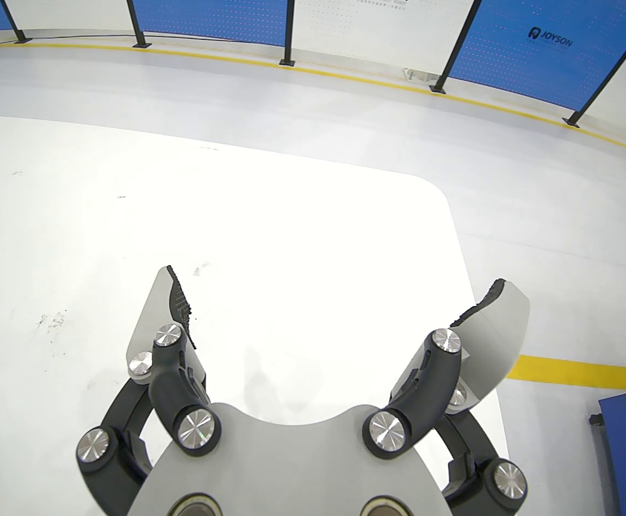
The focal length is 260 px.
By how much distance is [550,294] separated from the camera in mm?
1210

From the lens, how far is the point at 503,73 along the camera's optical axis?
2251mm

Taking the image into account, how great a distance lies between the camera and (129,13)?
2.081 meters

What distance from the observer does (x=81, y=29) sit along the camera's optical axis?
7.096 ft

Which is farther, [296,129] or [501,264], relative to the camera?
[296,129]

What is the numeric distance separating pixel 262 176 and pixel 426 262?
0.252 meters

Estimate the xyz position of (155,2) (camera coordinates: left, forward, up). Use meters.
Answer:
(1.361, 2.007, 2.202)

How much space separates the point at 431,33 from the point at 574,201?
1747 millimetres

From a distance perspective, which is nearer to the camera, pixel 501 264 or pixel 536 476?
pixel 536 476

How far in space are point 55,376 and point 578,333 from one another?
168.9cm

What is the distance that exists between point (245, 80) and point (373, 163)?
130.8 cm

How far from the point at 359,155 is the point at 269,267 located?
4.881 feet

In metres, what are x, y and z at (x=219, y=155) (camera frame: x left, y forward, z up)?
(0.147, 0.391, 0.154)

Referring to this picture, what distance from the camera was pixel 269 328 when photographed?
0.248 meters

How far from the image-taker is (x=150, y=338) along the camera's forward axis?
0.087m

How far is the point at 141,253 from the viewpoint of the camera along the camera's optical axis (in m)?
0.280

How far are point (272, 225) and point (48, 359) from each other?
24.6 cm

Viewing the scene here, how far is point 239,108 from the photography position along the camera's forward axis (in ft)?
5.699

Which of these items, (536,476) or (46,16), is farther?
(46,16)

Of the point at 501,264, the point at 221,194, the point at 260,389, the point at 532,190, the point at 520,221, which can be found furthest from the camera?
the point at 532,190

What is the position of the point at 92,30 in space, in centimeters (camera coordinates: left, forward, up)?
(210.8, 218.0, 217.7)

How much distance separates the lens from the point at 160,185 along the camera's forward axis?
0.343 metres

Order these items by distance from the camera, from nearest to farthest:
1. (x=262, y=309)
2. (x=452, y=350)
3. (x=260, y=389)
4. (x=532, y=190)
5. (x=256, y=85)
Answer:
(x=452, y=350) → (x=260, y=389) → (x=262, y=309) → (x=532, y=190) → (x=256, y=85)
